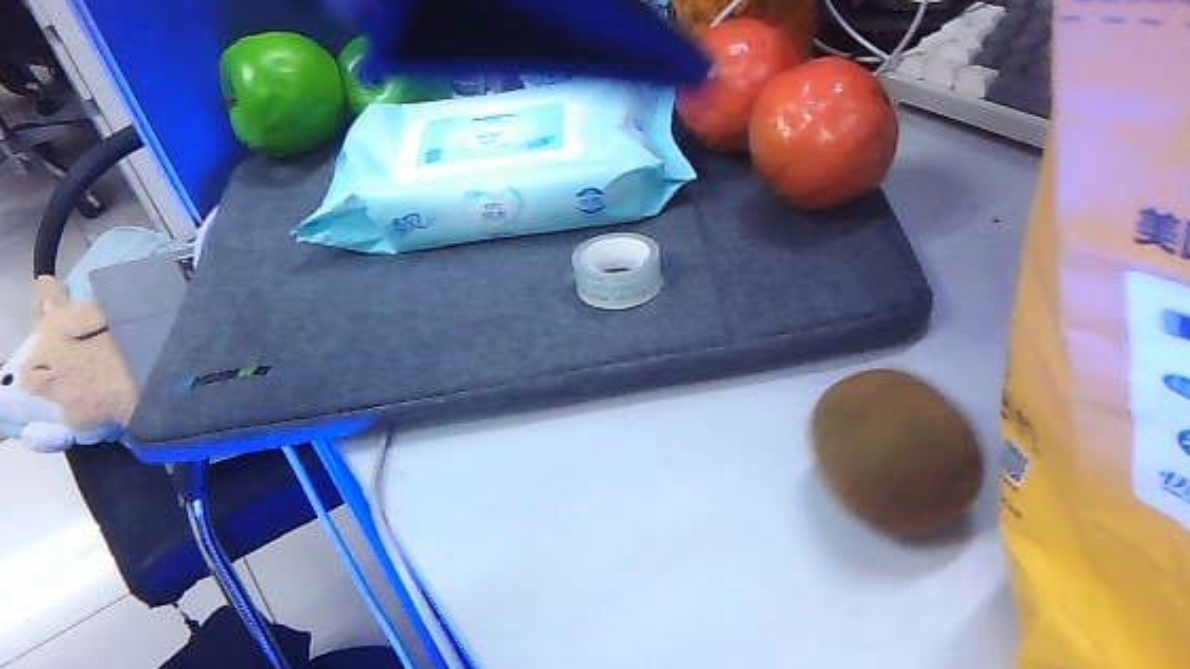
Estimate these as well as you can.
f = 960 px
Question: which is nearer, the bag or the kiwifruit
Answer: The bag

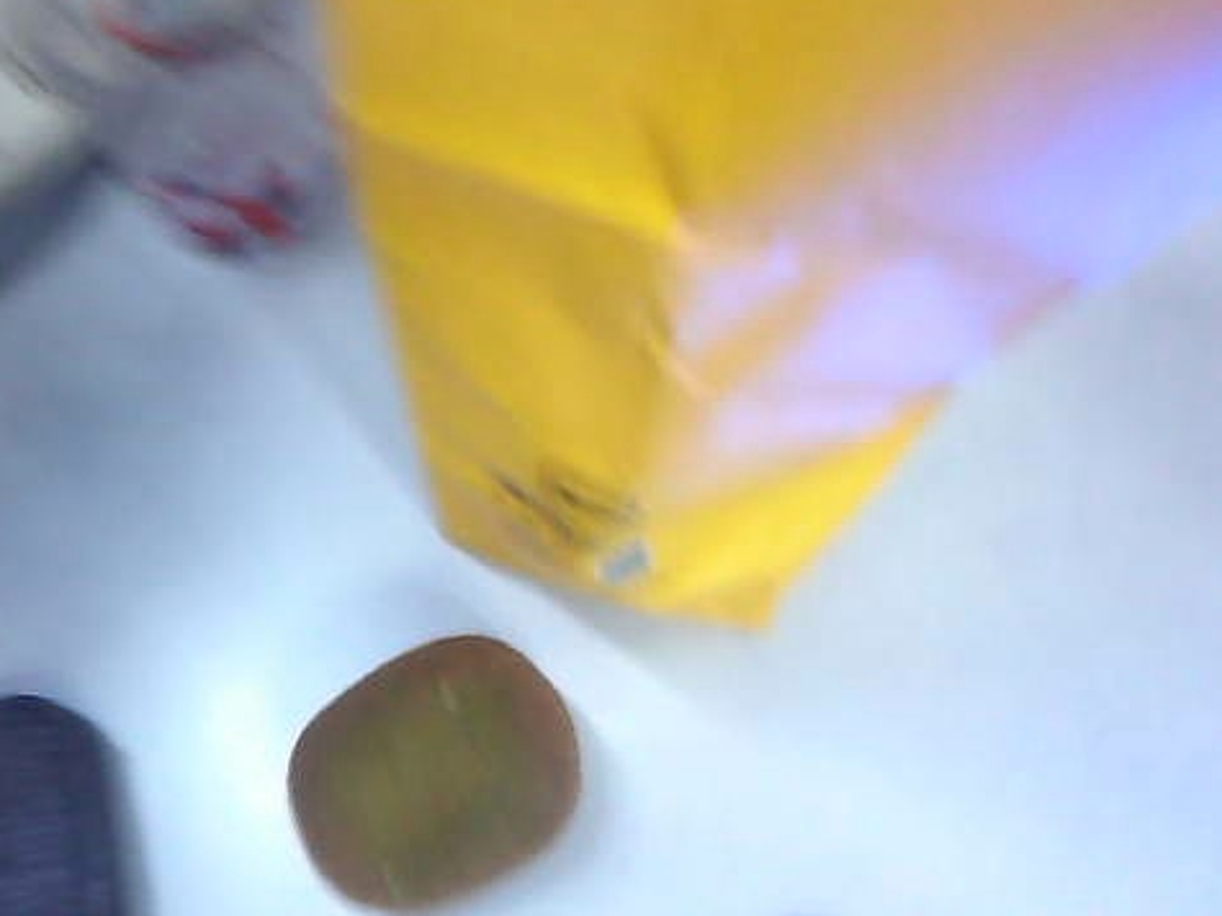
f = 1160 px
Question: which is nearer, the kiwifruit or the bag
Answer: The bag

